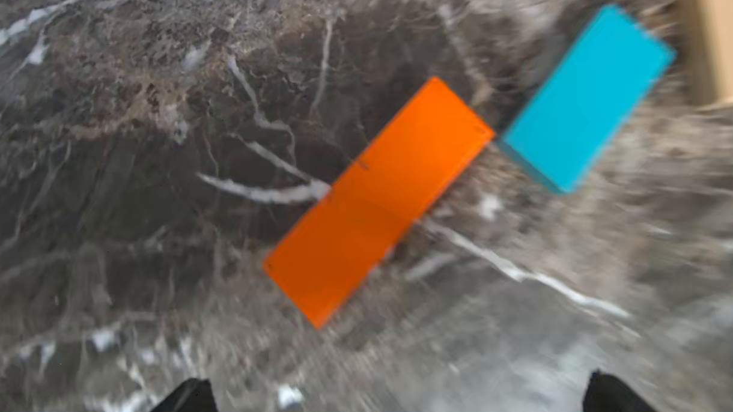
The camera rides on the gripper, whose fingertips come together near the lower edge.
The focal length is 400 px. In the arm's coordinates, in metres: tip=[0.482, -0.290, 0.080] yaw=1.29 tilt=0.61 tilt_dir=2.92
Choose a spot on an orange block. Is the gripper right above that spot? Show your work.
Orange block: pixel (380, 202)
Where the gripper would land: (400, 330)
Offset right in the image ≈ -0.006 m
Offset up in the image ≈ 0.044 m
Image right, in the arm's axes = (cos(yaw), sin(yaw)) = (cos(1.29), sin(1.29)) = (0.277, 0.961)
Image up, in the arm's axes = (-sin(yaw), cos(yaw)) = (-0.961, 0.277)
Move = offset right × image right + offset up × image up = -0.006 × (0.277, 0.961) + 0.044 × (-0.961, 0.277) = (-0.044, 0.006) m
Goal = tip + move = (0.482, -0.290) + (-0.044, 0.006) = (0.438, -0.284) m
Distance to move = √((-0.044)² + 0.006²) = 0.044 m
Lined up (within 0.02 m)? 0.044 ≥ 0.02, so no
